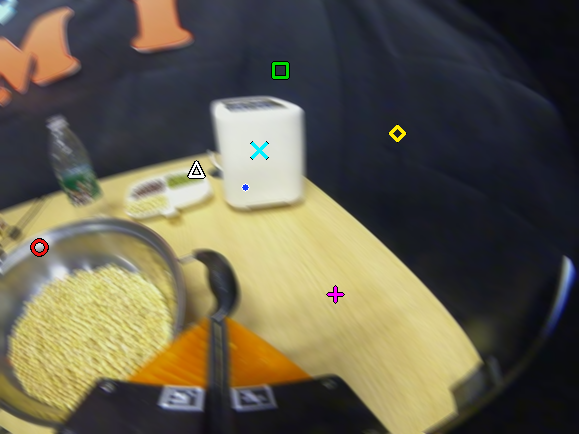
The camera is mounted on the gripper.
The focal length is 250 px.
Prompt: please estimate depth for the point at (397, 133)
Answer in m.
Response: 0.622

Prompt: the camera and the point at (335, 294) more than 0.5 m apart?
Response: no

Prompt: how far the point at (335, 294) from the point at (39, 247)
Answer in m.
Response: 0.350

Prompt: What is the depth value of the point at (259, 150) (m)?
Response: 0.299

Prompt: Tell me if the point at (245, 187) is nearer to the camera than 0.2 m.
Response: no

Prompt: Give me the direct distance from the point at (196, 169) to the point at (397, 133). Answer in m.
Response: 0.563

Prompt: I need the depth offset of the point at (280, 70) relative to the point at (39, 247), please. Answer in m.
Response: 0.425

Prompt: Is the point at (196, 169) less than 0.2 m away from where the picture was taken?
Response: no

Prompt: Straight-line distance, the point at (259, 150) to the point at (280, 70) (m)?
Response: 0.491

